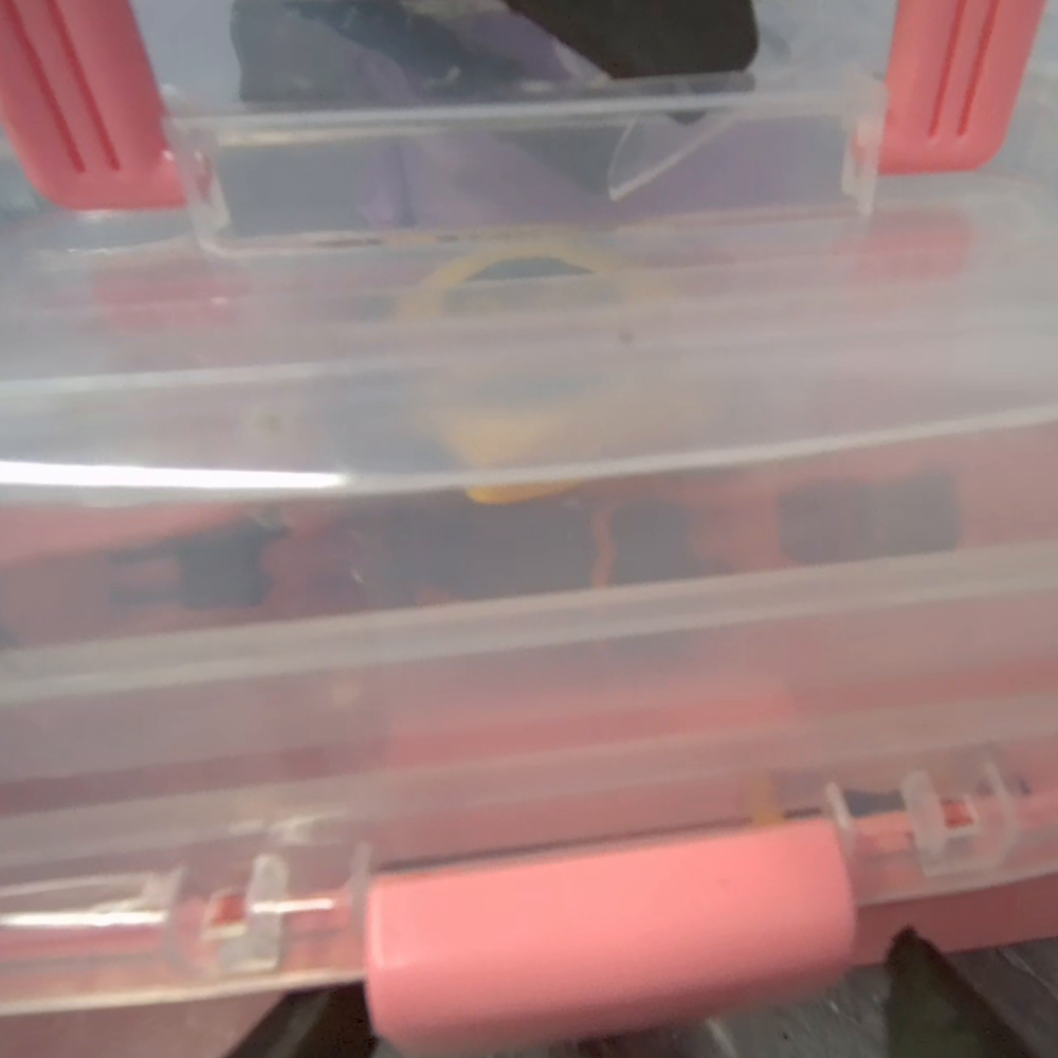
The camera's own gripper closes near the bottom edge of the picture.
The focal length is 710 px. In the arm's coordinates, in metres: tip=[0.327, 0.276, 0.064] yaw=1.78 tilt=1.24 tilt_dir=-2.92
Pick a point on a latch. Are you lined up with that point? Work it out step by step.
Latch: pixel (591, 912)
Going straight down, the gripper lands at: (624, 991)
Gap right in the picture ≈ -0.003 m
Gap up in the picture ≈ -0.003 m
Picture right, in the arm's axes = (cos(yaw), sin(yaw)) = (cos(1.78), sin(1.78)) = (-0.208, 0.978)
Picture up, in the arm's axes = (-sin(yaw), cos(yaw)) = (-0.978, -0.208)
Move = gap right * picture right + gap up * picture up = -0.003 * (-0.208, 0.978) + (-0.003) * (-0.978, -0.208) = (0.004, -0.002) m
Goal = tip + move = (0.327, 0.276) + (0.004, -0.002) = (0.331, 0.274) m
Distance to move = sqrt(0.004^2 + (-0.002)^2) = 0.004 m
Lined up (within 0.02 m)? 0.004 < 0.02, so yes
